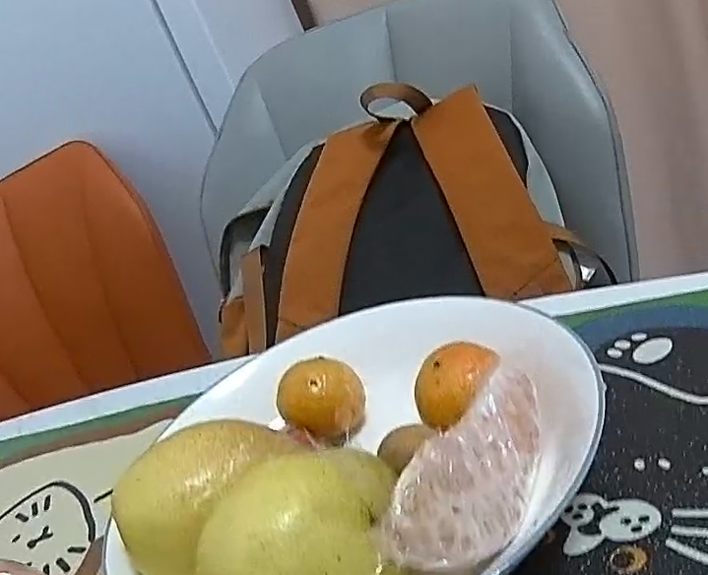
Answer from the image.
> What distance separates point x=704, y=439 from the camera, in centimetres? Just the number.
25.8
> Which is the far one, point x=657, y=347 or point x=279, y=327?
point x=279, y=327
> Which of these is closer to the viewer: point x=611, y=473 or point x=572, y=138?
point x=611, y=473
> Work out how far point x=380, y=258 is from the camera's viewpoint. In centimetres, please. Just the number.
65.8
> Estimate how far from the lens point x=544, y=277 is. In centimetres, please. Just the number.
59.9
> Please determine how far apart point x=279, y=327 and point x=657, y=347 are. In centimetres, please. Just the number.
41.2
